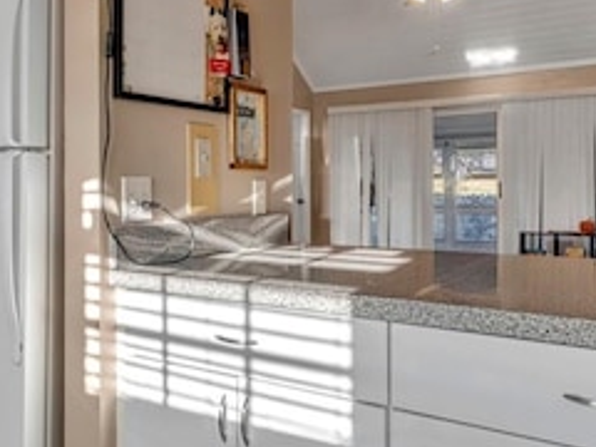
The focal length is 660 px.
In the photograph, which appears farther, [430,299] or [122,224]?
[122,224]

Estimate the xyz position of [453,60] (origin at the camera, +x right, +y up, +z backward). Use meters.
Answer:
(1.67, 1.92, -8.35)

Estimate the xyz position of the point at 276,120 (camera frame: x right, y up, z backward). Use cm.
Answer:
(-11, 41, -265)

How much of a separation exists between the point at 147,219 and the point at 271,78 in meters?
0.96

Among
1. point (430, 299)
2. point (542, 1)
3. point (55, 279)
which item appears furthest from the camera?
point (542, 1)

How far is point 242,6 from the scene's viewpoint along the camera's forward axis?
2387 millimetres

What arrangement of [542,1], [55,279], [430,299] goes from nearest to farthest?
1. [430,299]
2. [55,279]
3. [542,1]

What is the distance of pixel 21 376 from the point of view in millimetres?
1612

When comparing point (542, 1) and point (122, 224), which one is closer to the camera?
point (122, 224)

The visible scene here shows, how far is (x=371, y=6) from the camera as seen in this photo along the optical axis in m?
7.25

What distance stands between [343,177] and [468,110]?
172 centimetres

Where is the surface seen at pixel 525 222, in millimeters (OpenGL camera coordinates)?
(2509, 47, -8805)

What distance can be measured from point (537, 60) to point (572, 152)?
3.70ft

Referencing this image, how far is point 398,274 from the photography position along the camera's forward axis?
1704 mm

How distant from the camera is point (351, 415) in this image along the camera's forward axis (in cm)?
143

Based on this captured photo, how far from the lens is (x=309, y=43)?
815cm

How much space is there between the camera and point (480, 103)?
8732 millimetres

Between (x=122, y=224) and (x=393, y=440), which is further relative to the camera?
(x=122, y=224)

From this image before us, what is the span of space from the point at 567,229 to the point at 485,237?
92 cm

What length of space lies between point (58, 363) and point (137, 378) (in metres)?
0.25

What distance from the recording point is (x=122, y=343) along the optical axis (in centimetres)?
170

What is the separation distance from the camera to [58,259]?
68.1 inches

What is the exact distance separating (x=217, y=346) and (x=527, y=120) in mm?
7707
